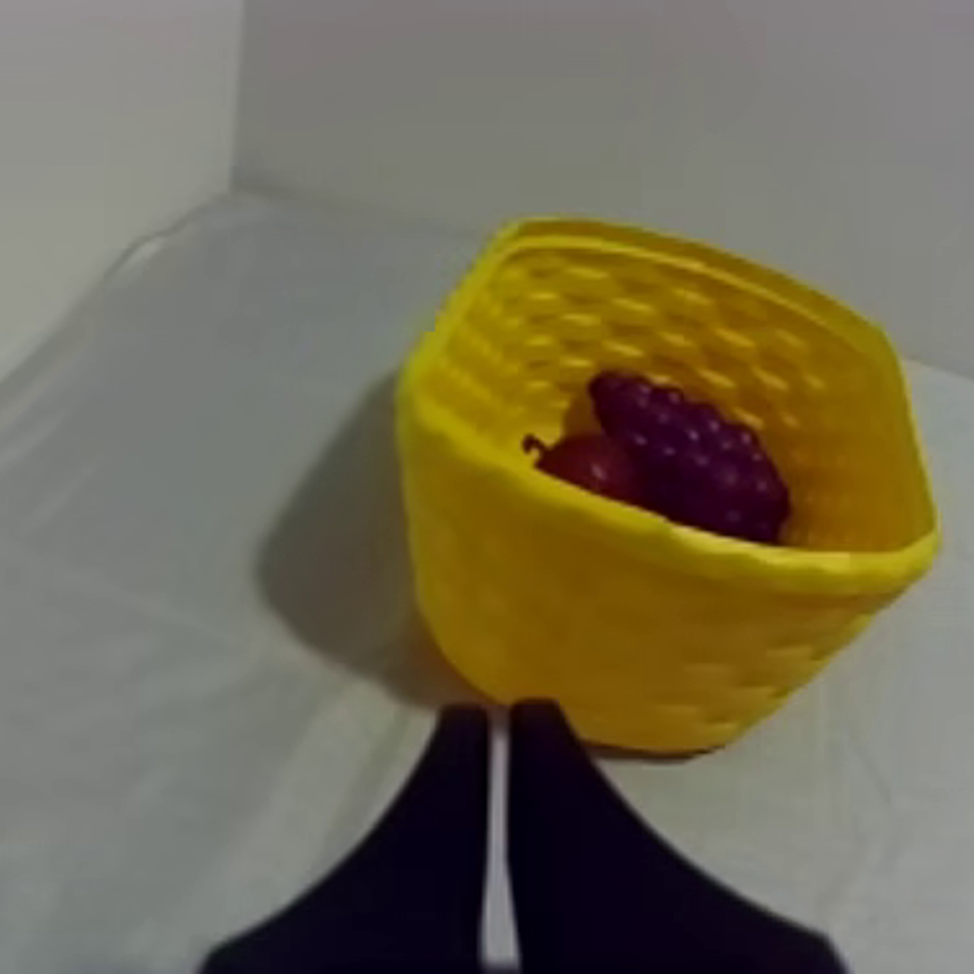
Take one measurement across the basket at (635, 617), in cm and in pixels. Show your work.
Actual span ~ 17.7 cm
Edges: (400, 378), (891, 601)
Span in the image = sqrt((891 - 400)**2 + (601 - 378)**2) = 539 px
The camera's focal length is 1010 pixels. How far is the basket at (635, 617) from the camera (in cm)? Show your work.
Distance from the camera = focal length * actual span / span in the image = 1010 * 17.7 / 539 = 33.2 cm
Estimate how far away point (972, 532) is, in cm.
50.3
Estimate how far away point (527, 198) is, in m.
0.704
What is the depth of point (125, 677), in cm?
35.8
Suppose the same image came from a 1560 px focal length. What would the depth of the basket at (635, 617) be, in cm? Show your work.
Distance from the camera = focal length * actual span / span in the image = 1560 * 17.7 / 539 = 51.2 cm
